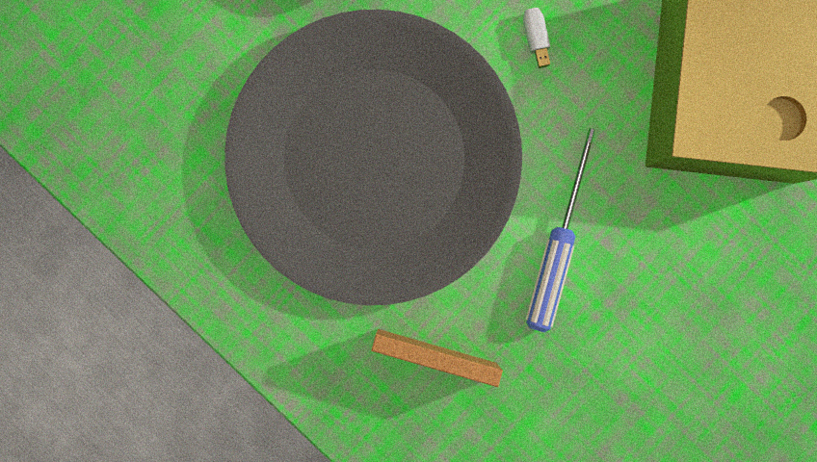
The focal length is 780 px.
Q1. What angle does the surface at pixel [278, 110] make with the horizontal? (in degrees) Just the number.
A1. 21

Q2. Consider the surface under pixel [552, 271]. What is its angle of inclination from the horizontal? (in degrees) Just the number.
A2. 8

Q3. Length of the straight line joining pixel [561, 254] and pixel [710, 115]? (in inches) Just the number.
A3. 5

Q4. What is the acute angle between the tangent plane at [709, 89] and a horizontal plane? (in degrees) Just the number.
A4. 0

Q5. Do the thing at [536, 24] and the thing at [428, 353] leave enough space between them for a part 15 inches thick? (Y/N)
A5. N

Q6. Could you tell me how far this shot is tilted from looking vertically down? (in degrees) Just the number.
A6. 2

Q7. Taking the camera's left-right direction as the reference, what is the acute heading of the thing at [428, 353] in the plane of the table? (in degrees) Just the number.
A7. 16

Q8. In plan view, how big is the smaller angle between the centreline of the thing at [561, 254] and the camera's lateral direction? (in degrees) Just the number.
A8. 74

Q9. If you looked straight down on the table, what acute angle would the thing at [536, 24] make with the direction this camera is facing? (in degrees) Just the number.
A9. 12

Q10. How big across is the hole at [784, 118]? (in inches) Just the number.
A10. 1

